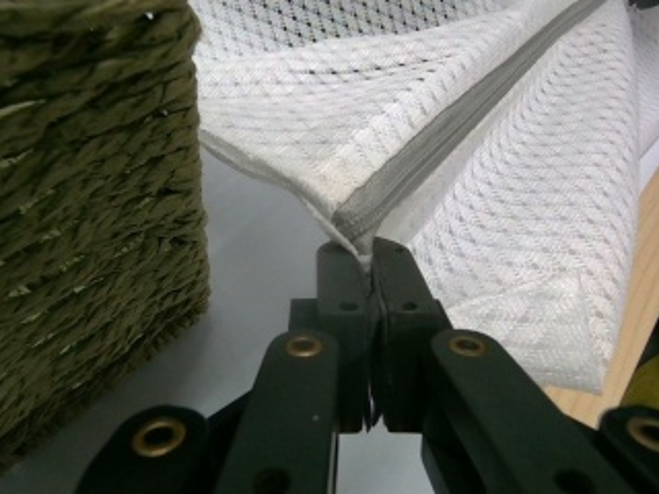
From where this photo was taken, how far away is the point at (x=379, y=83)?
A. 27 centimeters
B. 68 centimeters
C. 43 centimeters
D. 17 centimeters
D

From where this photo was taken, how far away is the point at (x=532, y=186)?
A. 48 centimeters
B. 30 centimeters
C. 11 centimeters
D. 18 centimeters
D

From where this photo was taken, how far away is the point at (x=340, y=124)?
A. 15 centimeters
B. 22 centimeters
A

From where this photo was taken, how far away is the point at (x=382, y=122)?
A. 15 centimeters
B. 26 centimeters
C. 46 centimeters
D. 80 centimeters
A

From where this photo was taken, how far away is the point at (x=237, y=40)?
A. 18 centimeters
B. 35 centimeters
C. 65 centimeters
A

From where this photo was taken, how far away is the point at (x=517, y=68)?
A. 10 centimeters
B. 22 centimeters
B

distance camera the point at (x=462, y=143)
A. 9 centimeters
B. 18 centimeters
B

